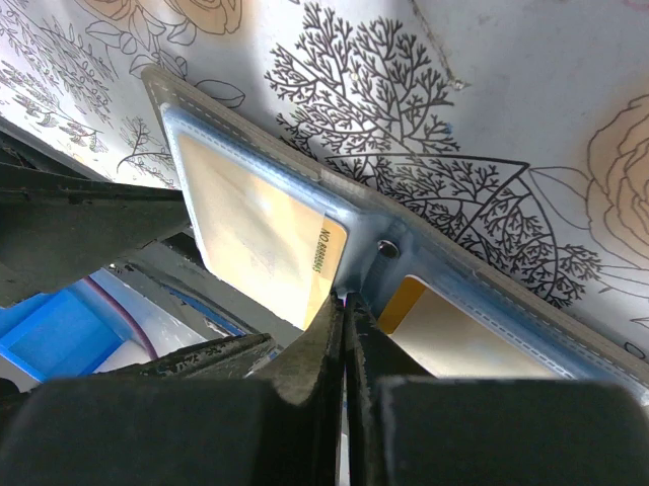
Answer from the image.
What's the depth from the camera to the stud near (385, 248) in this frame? About 11.1 centimeters from the camera.
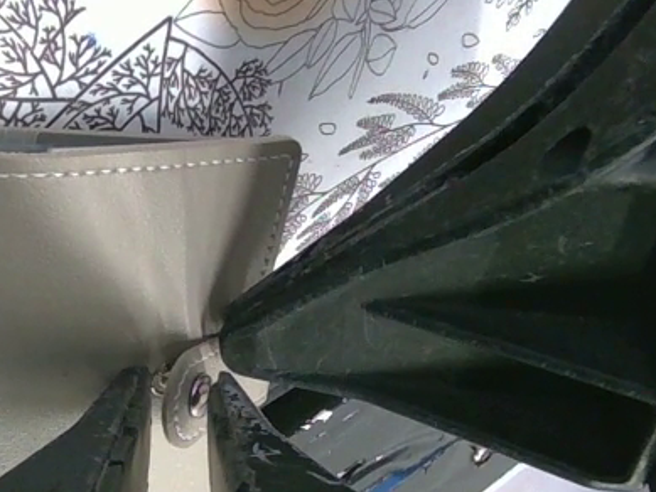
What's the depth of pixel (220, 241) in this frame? About 14.3 centimeters from the camera.
